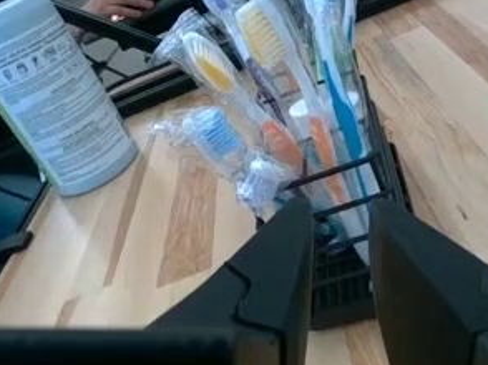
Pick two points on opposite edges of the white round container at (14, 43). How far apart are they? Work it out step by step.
True size ≈ 10.1 cm
Edges: (7, 120), (88, 64)
Size in the image = √((88 − 7)² + (120 − 64)²) = 98 px
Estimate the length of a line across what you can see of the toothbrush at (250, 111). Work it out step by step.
True size ≈ 7.6 cm
Edges: (186, 34), (298, 169)
Size in the image = √((298 − 186)² + (169 − 34)²) = 175 px
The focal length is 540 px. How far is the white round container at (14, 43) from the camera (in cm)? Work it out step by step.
Depth = focal length × true size ÷ size in the image = 540 × 10.1 ÷ 98 = 55.7 cm
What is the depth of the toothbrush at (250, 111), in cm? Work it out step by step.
Depth = focal length × true size ÷ size in the image = 540 × 7.6 ÷ 175 = 23.5 cm
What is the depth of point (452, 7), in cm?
66.0
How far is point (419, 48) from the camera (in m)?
0.593
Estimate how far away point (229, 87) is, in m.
0.233
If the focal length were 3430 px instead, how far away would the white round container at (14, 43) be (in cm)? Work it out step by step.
Depth = focal length × true size ÷ size in the image = 3430 × 10.1 ÷ 98 = 353.5 cm
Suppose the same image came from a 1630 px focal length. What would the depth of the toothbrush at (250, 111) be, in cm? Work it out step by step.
Depth = focal length × true size ÷ size in the image = 1630 × 7.6 ÷ 175 = 70.8 cm
